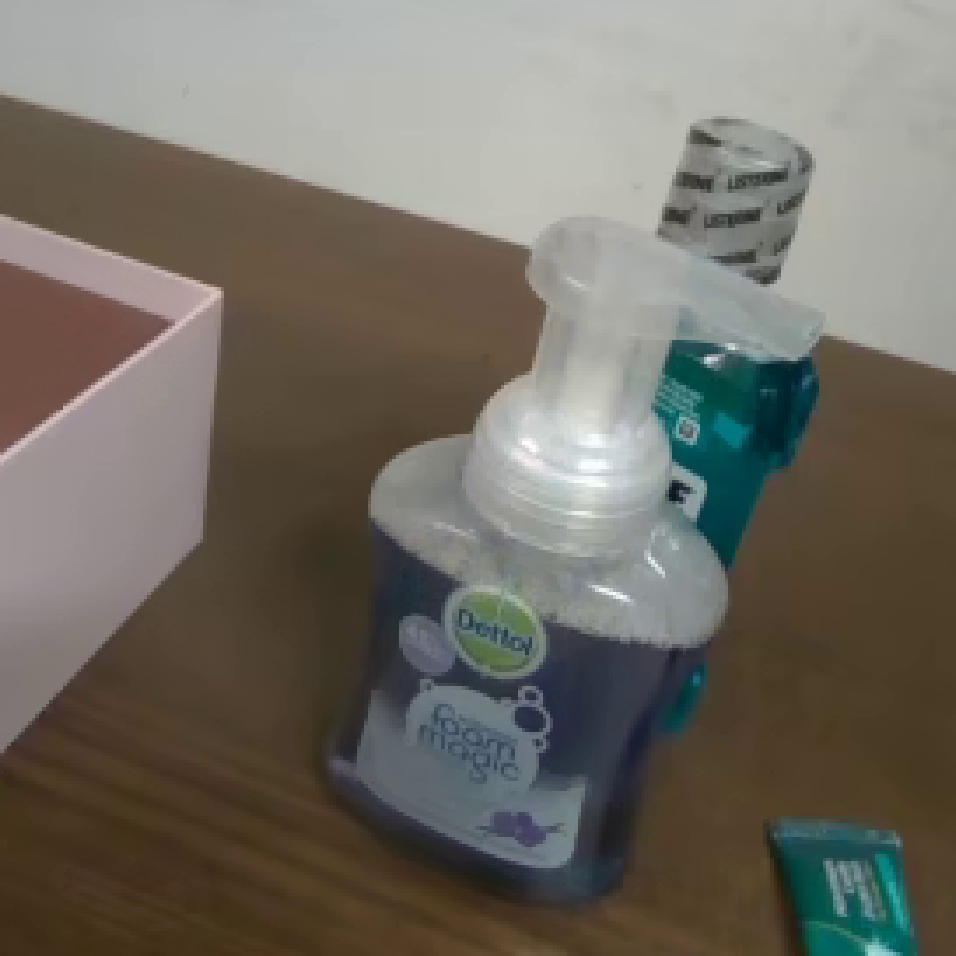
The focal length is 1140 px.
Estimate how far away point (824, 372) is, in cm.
58.7
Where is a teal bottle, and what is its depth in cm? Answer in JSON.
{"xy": [740, 369], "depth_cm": 27.5}
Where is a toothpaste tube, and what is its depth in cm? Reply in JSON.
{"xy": [845, 912], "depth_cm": 28.1}
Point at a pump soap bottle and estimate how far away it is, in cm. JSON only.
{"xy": [530, 618], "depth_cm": 23.7}
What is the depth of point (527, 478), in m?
0.232
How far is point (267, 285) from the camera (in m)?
0.540
